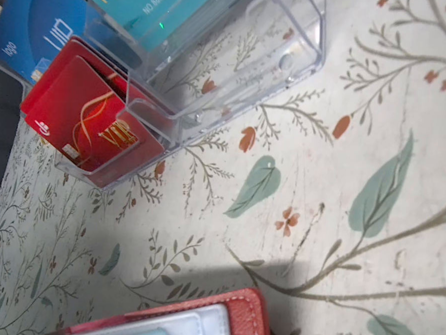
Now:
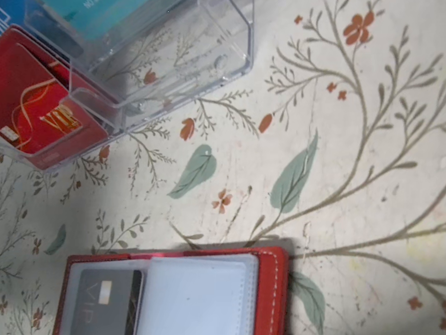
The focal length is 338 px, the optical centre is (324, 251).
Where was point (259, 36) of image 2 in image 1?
[332, 27]
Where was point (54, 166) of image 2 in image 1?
[112, 184]
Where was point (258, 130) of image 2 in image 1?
[333, 135]
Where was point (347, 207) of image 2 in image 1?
out of view
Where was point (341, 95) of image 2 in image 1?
[445, 85]
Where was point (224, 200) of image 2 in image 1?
[290, 220]
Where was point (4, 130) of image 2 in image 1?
[66, 148]
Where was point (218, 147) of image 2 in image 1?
[283, 157]
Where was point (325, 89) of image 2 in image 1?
[422, 79]
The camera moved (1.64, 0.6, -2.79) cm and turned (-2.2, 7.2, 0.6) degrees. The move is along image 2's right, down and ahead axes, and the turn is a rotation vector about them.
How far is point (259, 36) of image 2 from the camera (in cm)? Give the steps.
Same point in image 1: (332, 27)
Lens distortion: small, but non-square pixels can throw off triangulation
Depth ≈ 15.8 cm
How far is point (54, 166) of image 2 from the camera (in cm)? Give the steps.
Same point in image 1: (112, 184)
Lens distortion: small, but non-square pixels can throw off triangulation
Depth ≈ 23.6 cm
